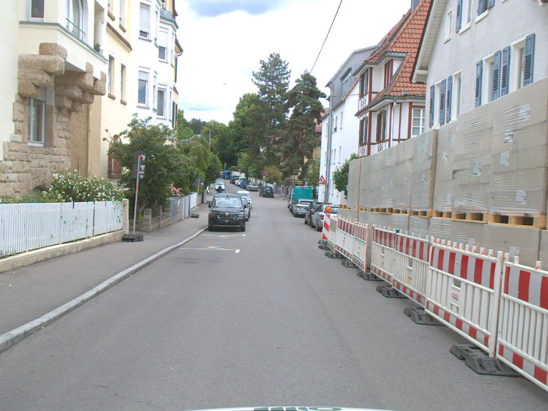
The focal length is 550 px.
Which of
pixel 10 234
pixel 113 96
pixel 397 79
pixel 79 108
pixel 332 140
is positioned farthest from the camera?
pixel 332 140

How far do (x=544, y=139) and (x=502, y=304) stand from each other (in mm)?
1562

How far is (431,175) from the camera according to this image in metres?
8.84

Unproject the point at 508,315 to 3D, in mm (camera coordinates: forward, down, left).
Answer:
(5397, 1023, -2277)

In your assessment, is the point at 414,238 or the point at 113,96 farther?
the point at 113,96

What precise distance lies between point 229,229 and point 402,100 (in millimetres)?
11478

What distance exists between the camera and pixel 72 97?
17006mm

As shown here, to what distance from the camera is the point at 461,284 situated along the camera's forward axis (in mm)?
7076

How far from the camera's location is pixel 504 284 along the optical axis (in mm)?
5379

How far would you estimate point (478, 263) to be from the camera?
604 cm

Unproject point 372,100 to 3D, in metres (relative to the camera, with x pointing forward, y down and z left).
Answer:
(34.12, -6.17, -6.04)

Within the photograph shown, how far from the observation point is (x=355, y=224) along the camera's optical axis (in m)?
14.4

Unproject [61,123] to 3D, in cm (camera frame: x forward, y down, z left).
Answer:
(1755, -249, 679)

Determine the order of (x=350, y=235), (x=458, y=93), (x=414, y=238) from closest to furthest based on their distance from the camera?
(x=414, y=238) → (x=350, y=235) → (x=458, y=93)

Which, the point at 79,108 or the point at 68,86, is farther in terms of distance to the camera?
the point at 79,108

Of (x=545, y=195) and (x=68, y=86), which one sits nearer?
(x=545, y=195)

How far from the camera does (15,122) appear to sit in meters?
14.3

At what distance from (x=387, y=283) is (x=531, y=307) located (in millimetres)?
6288

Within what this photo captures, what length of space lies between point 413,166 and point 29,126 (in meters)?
10.7

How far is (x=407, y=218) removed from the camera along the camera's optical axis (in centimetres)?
1025

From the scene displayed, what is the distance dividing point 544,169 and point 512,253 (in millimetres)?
816

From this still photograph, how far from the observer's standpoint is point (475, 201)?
22.2ft

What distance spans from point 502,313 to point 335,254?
1057 cm
